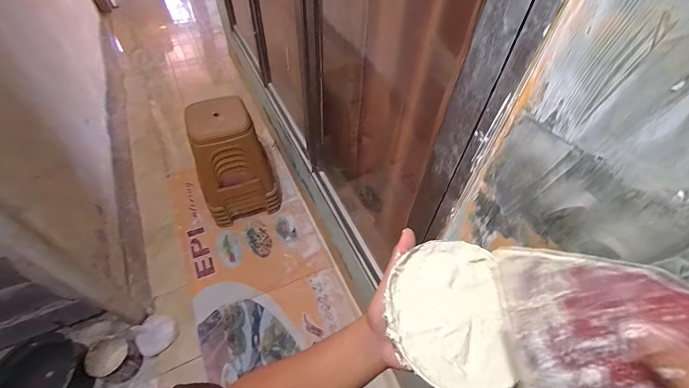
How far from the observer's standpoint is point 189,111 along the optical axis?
1471 mm

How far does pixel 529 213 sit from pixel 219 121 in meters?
1.307

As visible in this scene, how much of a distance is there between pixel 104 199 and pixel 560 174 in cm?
167.2

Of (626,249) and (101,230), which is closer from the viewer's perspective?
(626,249)

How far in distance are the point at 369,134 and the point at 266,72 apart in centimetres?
67.9

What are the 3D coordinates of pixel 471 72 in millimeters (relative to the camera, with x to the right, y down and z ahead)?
(185, -176, 480)

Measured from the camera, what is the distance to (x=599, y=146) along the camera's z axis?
1.131 ft

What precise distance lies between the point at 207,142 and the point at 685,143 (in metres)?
1.434

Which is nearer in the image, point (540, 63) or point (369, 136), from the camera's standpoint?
point (540, 63)

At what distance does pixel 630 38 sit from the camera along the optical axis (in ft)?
0.953

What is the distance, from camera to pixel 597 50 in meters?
0.316

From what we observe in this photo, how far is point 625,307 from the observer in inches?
7.72

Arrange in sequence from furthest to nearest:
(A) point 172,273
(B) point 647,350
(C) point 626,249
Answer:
(A) point 172,273
(C) point 626,249
(B) point 647,350

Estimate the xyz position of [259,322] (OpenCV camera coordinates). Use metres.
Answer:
(-0.380, 0.574, 1.476)

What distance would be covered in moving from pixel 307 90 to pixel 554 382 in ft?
3.721

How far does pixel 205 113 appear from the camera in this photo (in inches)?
56.64

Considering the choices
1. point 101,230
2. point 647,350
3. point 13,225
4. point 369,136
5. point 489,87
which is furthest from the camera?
point 369,136

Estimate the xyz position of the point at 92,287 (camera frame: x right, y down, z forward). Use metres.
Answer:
(-0.961, 0.355, 1.255)

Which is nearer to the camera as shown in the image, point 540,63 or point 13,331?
point 540,63

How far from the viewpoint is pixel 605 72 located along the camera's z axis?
0.316 m

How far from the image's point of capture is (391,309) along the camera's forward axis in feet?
1.093

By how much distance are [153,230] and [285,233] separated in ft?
2.200

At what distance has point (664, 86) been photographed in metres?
0.279
